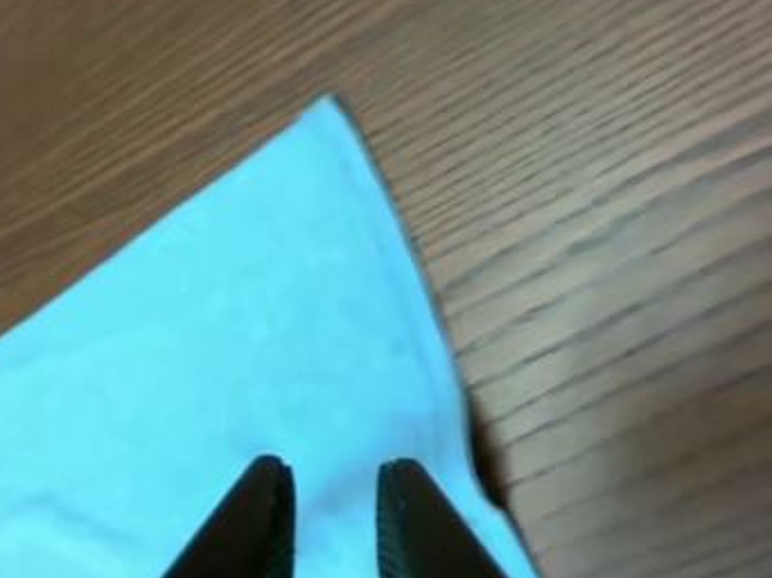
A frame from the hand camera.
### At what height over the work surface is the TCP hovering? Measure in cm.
About 13.8 centimeters

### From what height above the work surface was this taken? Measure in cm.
About 22.5 centimeters

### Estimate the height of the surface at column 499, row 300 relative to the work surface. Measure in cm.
About 0.0 centimeters

